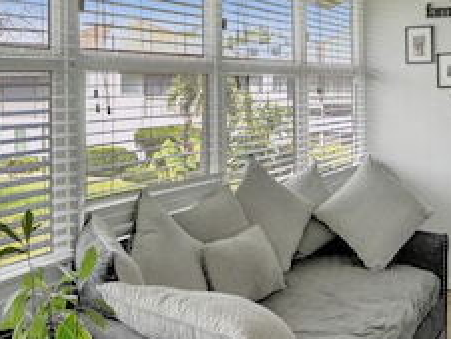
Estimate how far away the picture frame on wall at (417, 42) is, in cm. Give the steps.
Edges: (419, 25), (419, 65)
Physical size ≈ 31.6 cm
Apparent size = 65 - 25 = 40 px
Focal length ≈ 670 px
Depth = focal length * physical size / apparent size = 670 * 31.6 / 40 = 529.3 cm
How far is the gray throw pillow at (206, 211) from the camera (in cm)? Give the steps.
Edges: (182, 229), (237, 200)
Physical size ≈ 29.3 cm
Apparent size = sqrt((237 - 182)^2 + (229 - 200)^2) = 62 px
Depth = focal length * physical size / apparent size = 670 * 29.3 / 62 = 316.6 cm
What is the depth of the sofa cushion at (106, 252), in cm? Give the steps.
Edges: (87, 214), (141, 284)
Physical size ≈ 32.1 cm
Apparent size = sqrt((141 - 87)^2 + (284 - 214)^2) = 88 px
Depth = focal length * physical size / apparent size = 670 * 32.1 / 88 = 244.4 cm
